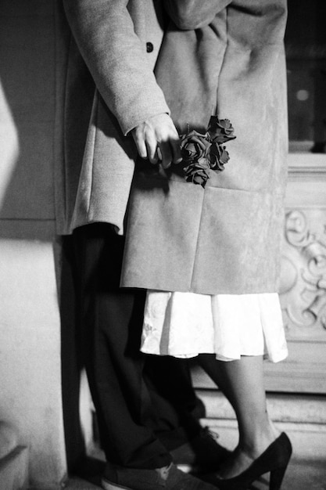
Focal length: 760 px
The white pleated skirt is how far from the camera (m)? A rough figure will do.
1.9

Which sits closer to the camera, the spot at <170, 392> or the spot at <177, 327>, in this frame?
spot at <177, 327>

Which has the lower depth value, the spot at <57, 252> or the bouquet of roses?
bouquet of roses

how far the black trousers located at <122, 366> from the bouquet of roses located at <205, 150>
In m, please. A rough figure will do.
0.6

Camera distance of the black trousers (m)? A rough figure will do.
2.0

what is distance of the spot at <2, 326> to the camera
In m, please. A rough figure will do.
2.2

